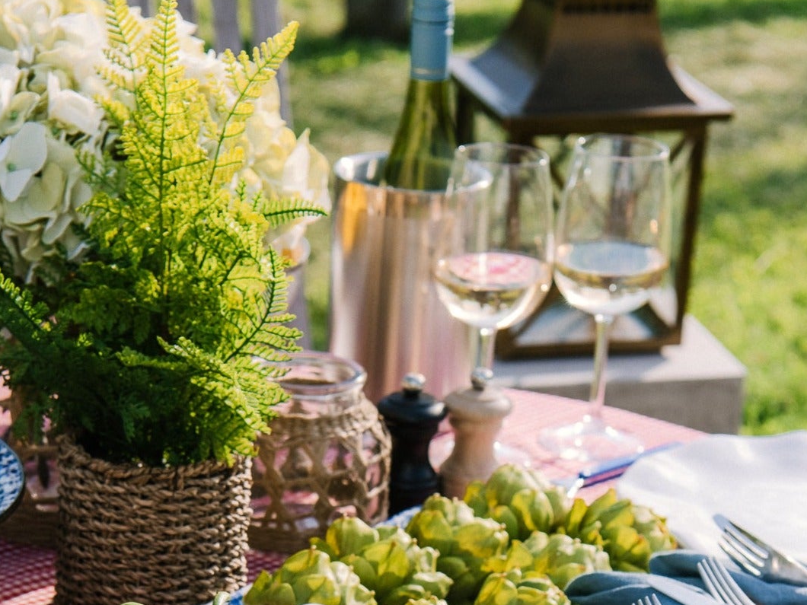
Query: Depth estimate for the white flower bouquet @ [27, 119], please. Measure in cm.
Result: Around 148.1 cm.
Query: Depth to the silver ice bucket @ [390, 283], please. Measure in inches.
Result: Around 68.6 in.
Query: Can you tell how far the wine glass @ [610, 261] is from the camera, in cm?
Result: Around 173.9 cm.
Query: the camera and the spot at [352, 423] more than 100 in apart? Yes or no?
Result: No.
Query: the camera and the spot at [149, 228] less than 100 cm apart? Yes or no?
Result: No.
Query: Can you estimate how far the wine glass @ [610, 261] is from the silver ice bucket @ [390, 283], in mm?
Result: Around 162 mm.
